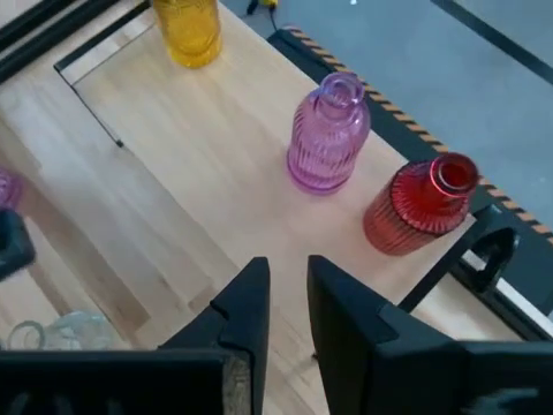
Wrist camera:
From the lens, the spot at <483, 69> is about 1615 millimeters away.
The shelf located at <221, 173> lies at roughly 373 millimeters from the camera.
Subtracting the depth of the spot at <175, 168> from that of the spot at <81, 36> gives 226 millimeters.
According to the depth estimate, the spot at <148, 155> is 378 millimeters from the camera.
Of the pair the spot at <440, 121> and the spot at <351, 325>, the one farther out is the spot at <440, 121>.
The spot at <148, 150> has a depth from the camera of 379 millimeters.
